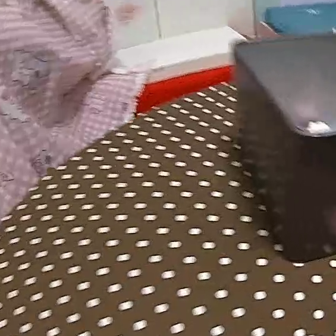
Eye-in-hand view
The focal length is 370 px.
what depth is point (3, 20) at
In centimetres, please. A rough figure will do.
66 cm.

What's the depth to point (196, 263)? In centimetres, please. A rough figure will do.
16 cm.

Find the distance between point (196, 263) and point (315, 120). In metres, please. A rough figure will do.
0.12 m.

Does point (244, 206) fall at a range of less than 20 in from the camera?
Yes.

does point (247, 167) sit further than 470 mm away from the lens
No.

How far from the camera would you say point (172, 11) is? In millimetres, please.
1316 mm.

